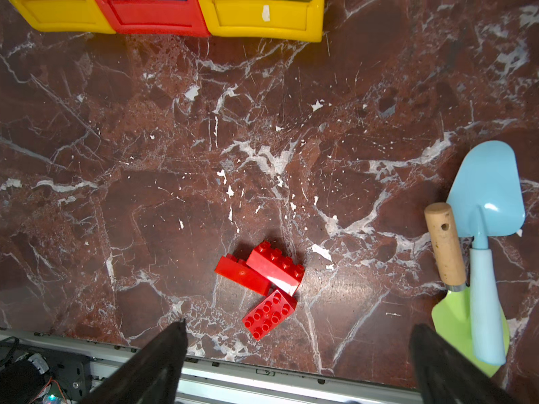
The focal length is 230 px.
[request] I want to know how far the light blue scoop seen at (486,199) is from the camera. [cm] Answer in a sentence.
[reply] The depth of the light blue scoop seen at (486,199) is 22.4 cm.
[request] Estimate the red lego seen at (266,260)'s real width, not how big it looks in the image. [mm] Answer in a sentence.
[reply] Width-wise, the red lego seen at (266,260) comes in at 30 mm.
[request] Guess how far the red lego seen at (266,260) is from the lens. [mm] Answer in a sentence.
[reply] From where the picture was taken, the red lego seen at (266,260) is about 253 mm away.
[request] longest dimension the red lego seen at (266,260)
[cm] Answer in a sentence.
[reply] Tip to tip, the red lego seen at (266,260) measures about 6.2 cm.
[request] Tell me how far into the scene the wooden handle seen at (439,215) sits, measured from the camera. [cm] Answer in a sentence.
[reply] From where the picture was taken, the wooden handle seen at (439,215) is about 21.0 cm away.
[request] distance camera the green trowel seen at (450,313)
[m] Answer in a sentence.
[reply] Measured from the camera, the green trowel seen at (450,313) is 0.243 m away.
